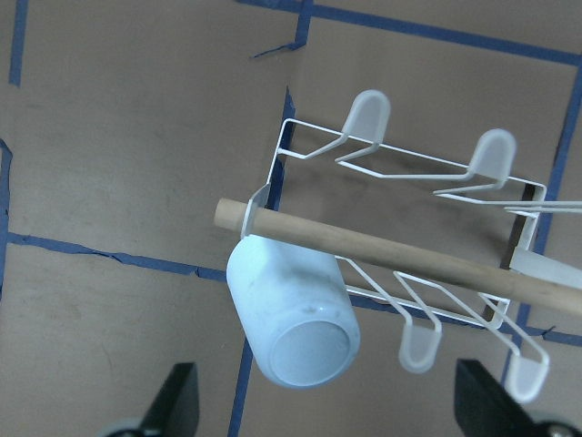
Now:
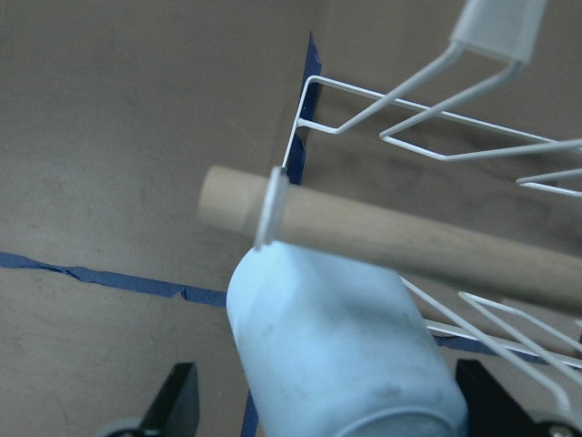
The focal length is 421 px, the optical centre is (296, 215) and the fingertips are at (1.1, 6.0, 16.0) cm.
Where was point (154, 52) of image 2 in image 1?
[175, 100]
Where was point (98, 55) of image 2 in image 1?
[135, 102]
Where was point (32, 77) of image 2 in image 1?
[87, 117]
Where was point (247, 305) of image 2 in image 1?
[239, 271]
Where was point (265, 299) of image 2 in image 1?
[250, 268]
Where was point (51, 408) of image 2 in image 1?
[99, 356]
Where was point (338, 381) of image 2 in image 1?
[285, 306]
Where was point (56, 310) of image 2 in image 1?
[104, 284]
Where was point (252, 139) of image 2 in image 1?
[246, 161]
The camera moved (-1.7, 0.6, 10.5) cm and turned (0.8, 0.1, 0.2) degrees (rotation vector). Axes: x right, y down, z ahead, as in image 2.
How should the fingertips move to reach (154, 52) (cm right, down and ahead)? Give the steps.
In image 1: (175, 100)
Lens distortion: small
With the camera's turn undone = (175, 100) rotated by (-0.8, -0.1, -0.2) degrees = (174, 107)
Disparity in y = 107 - 52 = 55 px
Pixels from centre = 107 - 215 = -108 px
Depth = (focal length × move down - pixels from centre × move ahead) / disparity = (421 × 0.6 - (-108) × 10.5) / 55 = (252.6 - (-1134)) / 55 = 1386.6 / 55 = 25.2 cm
Right of the camera = (x - centre x) × depth / focal length = (154 - 296) × 25.2 / 421 = -8.5 cm
Down from the camera = (y - centre y) × depth / focal length = (52 - 215) × 25.2 / 421 = -9.8 cm
Offset = (right, down, depth) - fingertips = (-8.5, -9.8, 25.2) - (1.1, 6.0, 16.0) = (-9.6, -15.8, 9.2) cm
Between the fingers? no
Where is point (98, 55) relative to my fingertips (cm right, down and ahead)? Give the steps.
In image 1: (135, 102)
Lens distortion: small
With the camera's turn undone = (135, 102) rotated by (-0.8, -0.1, -0.2) degrees = (134, 109)
Disparity in y = 109 - 55 = 54 px
Pixels from centre = 109 - 215 = -106 px
Depth = (focal length × move down - pixels from centre × move ahead) / disparity = (421 × 0.6 - (-106) × 10.5) / 54 = (252.6 - (-1113)) / 54 = 1365.6 / 54 = 25.3 cm
Right of the camera = (x - centre x) × depth / focal length = (98 - 296) × 25.3 / 421 = -11.9 cm
Down from the camera = (y - centre y) × depth / focal length = (55 - 215) × 25.3 / 421 = -9.6 cm
Offset = (right, down, depth) - fingertips = (-11.9, -9.6, 25.3) - (1.1, 6.0, 16.0) = (-13.0, -15.6, 9.3) cm
Between the fingers? no
